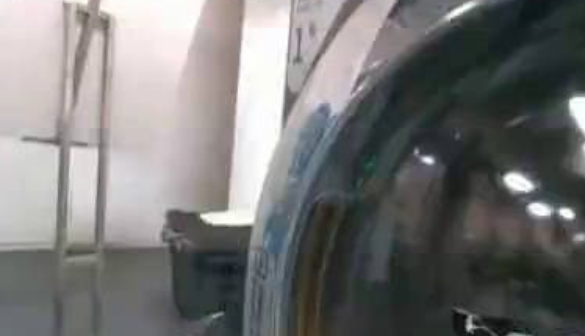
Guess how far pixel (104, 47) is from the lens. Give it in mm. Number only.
1511
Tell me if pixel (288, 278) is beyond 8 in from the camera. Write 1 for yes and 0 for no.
1
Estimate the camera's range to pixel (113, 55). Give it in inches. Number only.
60.9
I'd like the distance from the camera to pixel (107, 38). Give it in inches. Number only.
59.2
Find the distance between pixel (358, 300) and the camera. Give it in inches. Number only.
16.0
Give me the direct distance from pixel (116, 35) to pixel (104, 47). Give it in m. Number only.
0.058
